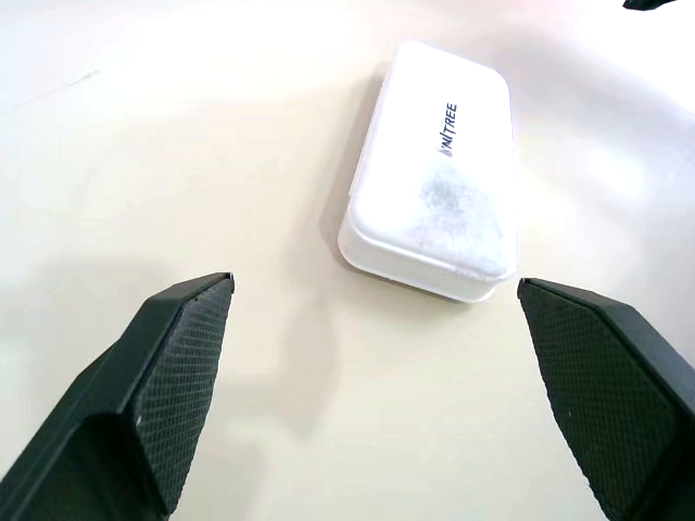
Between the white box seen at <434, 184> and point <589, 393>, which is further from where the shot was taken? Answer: The white box seen at <434, 184>, it's more distant.
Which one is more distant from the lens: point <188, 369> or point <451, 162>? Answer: Point <451, 162> is deeper.
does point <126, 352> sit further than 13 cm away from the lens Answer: No
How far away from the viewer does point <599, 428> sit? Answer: 7.1 cm or so.
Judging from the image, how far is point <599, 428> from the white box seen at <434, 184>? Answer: Best guess: 14.3 cm.
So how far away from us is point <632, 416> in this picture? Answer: Roughly 6.4 cm.
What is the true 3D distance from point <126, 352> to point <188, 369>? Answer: They're about 1.2 cm apart.
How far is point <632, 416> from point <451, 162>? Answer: About 16.2 cm.
